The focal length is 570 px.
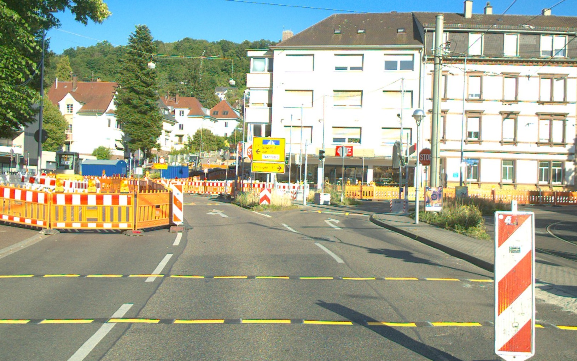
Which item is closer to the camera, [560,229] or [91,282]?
[91,282]

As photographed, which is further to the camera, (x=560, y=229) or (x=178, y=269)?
(x=560, y=229)

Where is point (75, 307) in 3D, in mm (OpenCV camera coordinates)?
(-2542, 1438, 6831)

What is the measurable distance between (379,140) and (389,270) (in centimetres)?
3922

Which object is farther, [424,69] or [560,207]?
[424,69]

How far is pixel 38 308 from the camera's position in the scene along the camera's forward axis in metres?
6.62

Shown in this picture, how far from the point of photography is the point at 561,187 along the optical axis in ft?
156

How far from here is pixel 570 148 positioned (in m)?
47.6

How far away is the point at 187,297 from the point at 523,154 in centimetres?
4548

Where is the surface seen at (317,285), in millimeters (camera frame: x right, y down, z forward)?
(426, 1457, 8342)

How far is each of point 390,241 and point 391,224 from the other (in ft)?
14.4

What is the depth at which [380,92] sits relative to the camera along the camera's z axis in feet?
158

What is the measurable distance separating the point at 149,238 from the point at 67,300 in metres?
7.07

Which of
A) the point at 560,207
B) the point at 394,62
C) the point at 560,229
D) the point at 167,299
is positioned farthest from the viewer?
the point at 394,62

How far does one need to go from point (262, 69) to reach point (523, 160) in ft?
77.4

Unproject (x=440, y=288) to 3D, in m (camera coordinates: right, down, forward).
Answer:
(2.20, 1.48, 8.25)

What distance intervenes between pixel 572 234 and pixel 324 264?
12623 mm

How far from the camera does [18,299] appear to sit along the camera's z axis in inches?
281

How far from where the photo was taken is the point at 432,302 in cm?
716

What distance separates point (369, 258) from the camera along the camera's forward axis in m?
11.1

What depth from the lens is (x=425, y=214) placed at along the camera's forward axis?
70.3 ft

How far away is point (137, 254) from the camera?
1133 cm

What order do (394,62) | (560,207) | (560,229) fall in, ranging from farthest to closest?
(394,62) → (560,207) → (560,229)
